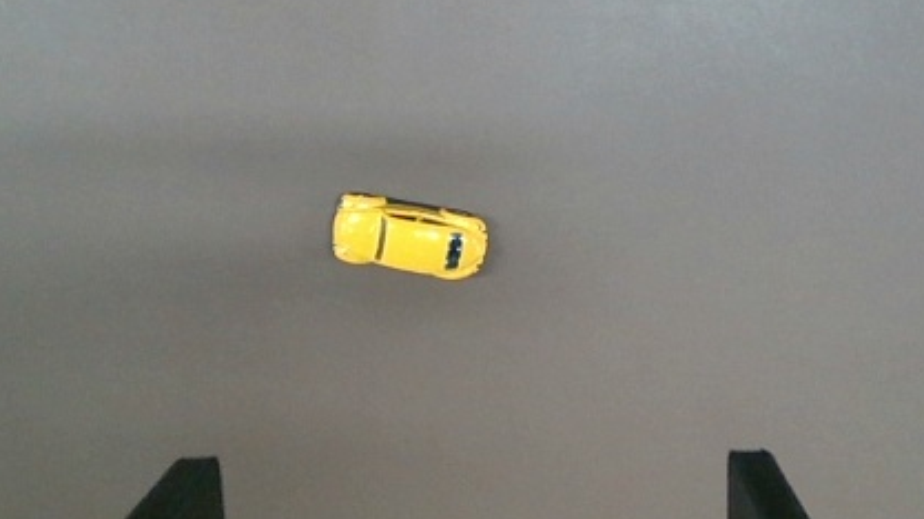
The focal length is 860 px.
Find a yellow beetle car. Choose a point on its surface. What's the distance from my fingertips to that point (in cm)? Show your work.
Where the fingertips would meet: at (478, 466), depth ≈ 16.4 cm
Yellow beetle car: at (413, 238), depth ≈ 57.2 cm
Forward = object depth - fingertip depth = 57.2 - 16.4 = 40.8 cm
Right of the fingertips ≈ -7.0 cm
Down from the fingertips ≈ -0.4 cm
Straight-line distance = √(forward² + right² + down²) = √(40.8² + (-7.0)² + (-0.4)²) = 41.4 cm
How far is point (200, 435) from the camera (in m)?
0.630
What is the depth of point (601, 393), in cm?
62.0
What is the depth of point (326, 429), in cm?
62.8
